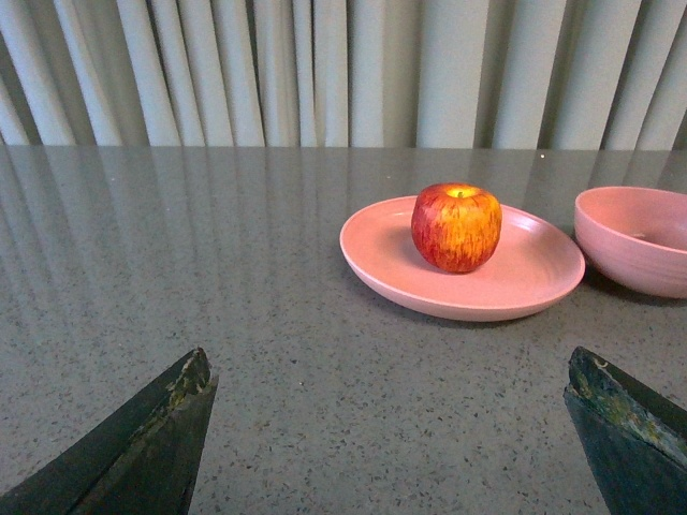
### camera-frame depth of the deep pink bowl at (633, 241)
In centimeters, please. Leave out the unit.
29.4

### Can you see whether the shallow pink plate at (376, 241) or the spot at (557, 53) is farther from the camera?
spot at (557, 53)

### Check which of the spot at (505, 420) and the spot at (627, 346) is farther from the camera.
spot at (627, 346)

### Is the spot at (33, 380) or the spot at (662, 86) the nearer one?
spot at (33, 380)

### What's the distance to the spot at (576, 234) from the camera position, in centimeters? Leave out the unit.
35.1

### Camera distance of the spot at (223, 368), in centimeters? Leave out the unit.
26.1

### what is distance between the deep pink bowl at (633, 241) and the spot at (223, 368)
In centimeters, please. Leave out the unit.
28.7

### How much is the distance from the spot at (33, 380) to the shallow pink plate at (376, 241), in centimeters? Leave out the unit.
27.0

